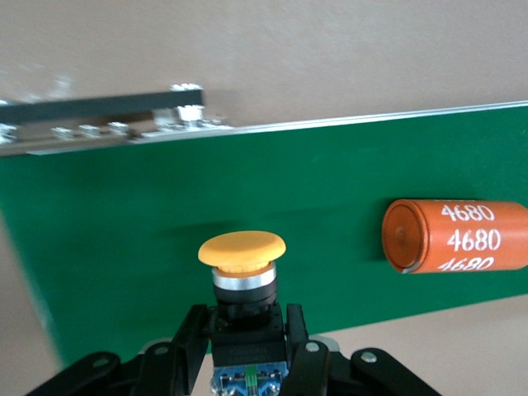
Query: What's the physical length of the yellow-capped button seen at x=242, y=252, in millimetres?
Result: approximately 38 mm
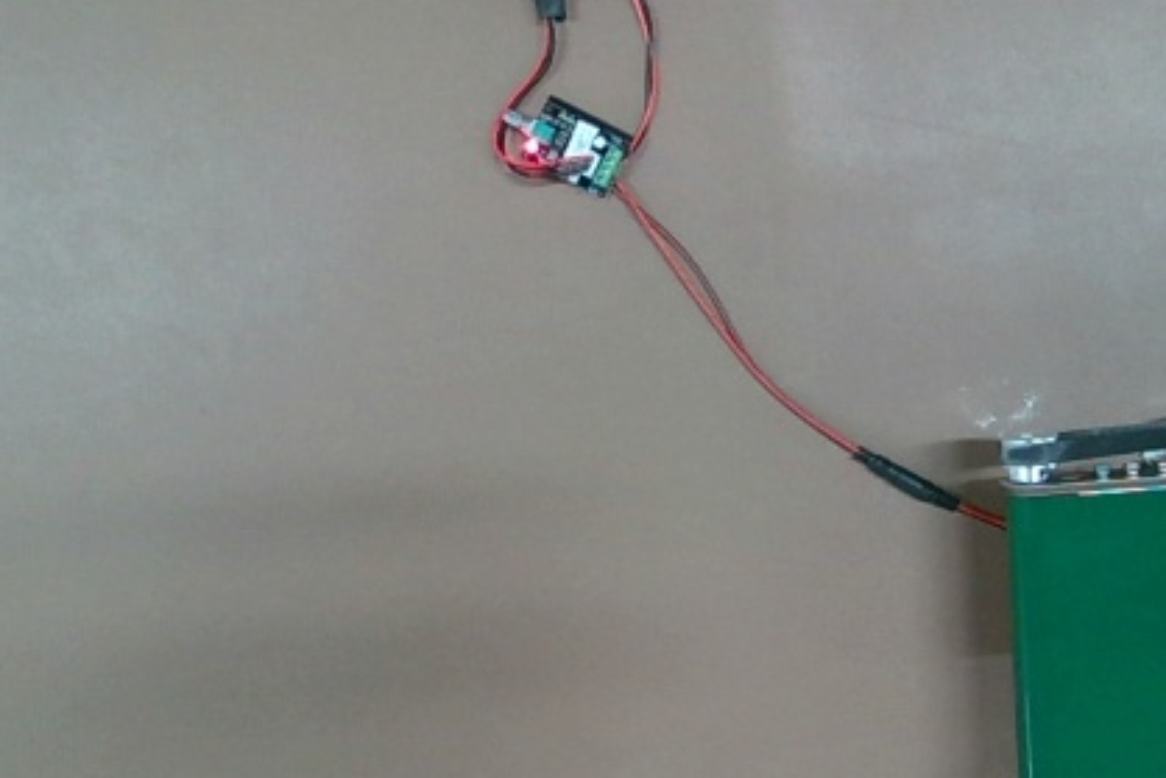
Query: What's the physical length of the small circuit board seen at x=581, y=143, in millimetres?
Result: approximately 50 mm
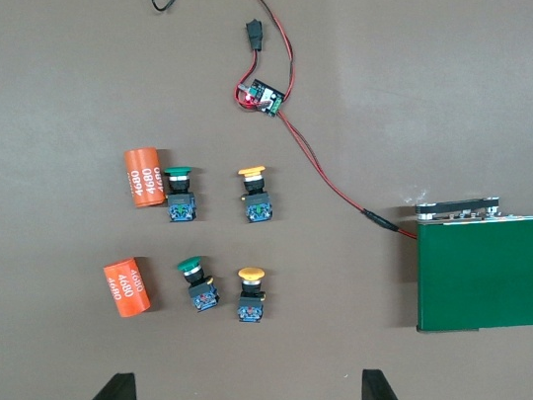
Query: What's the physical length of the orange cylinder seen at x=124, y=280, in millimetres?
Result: approximately 82 mm
